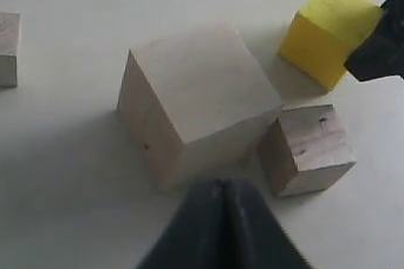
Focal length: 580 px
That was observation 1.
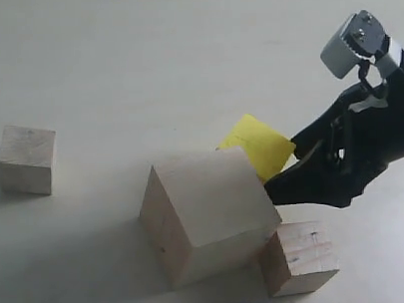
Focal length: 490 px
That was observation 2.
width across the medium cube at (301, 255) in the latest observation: 66 millimeters
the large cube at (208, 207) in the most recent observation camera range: 372 millimeters
